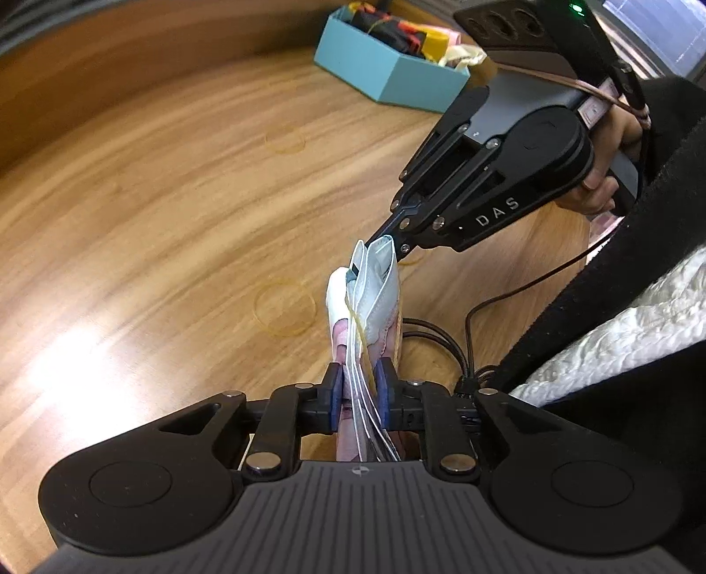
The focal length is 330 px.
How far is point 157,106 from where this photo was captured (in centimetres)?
26.1

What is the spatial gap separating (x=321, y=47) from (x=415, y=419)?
526 millimetres

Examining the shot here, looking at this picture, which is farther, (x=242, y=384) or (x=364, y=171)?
(x=364, y=171)

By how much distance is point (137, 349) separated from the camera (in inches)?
6.52

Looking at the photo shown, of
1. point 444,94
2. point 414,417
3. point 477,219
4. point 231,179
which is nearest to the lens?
point 414,417

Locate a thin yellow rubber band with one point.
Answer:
(358,329)

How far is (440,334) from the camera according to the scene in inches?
10.39

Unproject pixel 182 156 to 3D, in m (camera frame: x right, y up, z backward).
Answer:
(-0.160, 0.119, -0.244)

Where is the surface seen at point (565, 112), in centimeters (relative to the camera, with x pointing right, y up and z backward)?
(8.0, 7.0, -9.8)

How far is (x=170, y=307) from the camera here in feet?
0.61

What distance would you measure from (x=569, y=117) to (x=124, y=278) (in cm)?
26.3

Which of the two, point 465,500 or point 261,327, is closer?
point 465,500

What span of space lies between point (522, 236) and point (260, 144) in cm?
33.4

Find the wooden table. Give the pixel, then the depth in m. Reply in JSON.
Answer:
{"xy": [155, 221], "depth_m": 0.208}

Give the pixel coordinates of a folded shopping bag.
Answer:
(375, 287)

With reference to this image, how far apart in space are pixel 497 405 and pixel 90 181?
1.050 ft

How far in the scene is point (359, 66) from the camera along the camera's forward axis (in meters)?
0.40

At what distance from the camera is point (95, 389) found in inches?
5.61

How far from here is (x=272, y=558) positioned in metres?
0.04

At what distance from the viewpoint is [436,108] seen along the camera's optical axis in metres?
0.47
